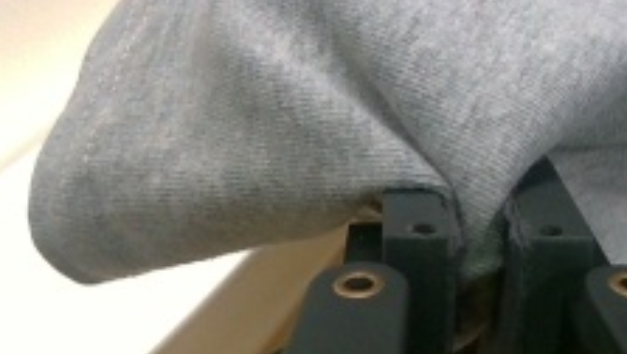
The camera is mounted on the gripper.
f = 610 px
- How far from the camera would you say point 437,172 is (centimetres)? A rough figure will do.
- I'd say 10 centimetres.
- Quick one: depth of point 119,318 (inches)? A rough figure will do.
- Somewhere near 12 inches.
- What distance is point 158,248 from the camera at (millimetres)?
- That's 132 millimetres.
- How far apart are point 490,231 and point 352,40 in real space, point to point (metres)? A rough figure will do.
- I get 0.04 metres.
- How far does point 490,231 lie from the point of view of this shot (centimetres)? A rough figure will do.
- It's about 9 centimetres away.
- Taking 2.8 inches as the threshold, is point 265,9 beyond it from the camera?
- yes
